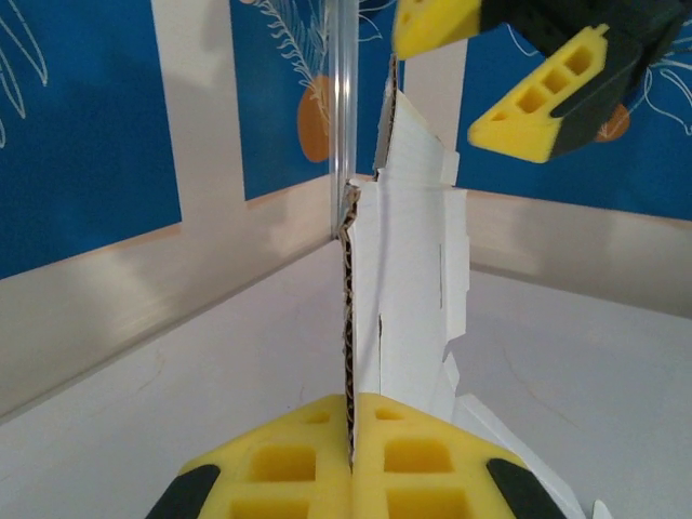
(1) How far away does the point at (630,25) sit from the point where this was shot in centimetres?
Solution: ~17.0 centimeters.
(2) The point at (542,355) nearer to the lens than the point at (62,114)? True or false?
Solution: False.
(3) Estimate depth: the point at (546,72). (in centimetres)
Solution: ~18.2 centimeters.
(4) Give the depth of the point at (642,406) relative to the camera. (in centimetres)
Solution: ~44.1 centimeters.
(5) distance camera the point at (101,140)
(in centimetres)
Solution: ~47.1 centimeters.
